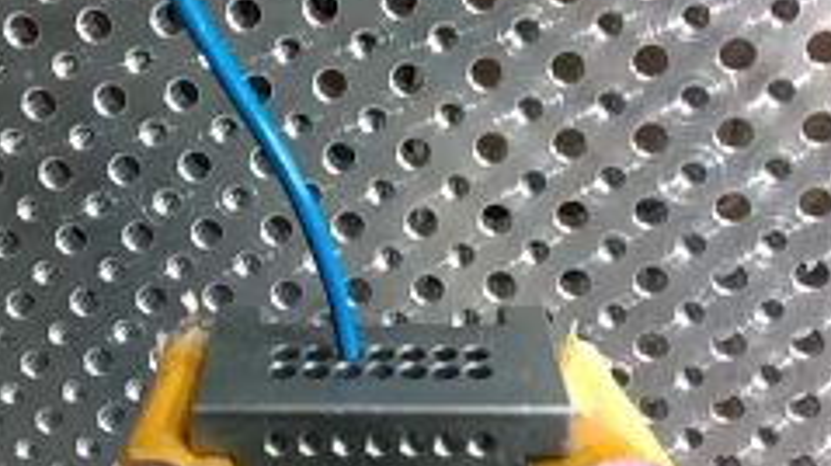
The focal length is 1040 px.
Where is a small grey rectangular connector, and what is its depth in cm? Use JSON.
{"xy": [446, 412], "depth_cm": 11.9}
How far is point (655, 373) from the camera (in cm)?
29.1
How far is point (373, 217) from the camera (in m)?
0.283
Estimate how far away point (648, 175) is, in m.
0.269
